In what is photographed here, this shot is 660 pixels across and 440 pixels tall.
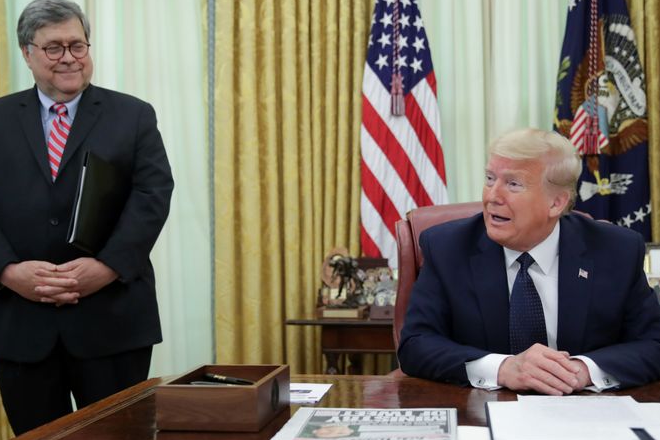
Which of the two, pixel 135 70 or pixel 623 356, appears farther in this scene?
pixel 135 70

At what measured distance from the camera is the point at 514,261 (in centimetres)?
216

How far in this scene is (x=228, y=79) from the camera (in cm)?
437

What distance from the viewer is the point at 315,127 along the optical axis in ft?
14.3

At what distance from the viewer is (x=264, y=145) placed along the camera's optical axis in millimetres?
4420

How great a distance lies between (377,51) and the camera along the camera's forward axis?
14.0 ft

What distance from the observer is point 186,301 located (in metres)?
4.64

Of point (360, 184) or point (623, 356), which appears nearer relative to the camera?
point (623, 356)

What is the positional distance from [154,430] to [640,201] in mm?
3278

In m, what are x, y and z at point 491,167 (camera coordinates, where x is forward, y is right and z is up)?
(2.17, 0.43, 0.14)

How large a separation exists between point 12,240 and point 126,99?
59 centimetres

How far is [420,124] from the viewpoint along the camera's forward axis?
430cm

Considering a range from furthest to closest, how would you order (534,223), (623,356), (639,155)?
(639,155) → (534,223) → (623,356)

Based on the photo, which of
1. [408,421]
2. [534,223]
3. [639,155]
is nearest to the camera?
[408,421]

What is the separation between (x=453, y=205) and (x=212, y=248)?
2.29 meters

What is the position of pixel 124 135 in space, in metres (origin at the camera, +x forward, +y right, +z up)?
(2.64, -0.67, 0.27)

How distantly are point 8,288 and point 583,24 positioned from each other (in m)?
3.03

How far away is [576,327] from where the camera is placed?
2.04 meters

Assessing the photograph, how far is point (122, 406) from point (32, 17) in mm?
1480

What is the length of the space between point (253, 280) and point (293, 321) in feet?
1.75

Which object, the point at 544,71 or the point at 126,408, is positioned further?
the point at 544,71

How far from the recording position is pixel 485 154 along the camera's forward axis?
441 centimetres

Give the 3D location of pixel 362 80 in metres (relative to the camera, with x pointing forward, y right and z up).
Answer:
(4.35, 0.17, 0.74)
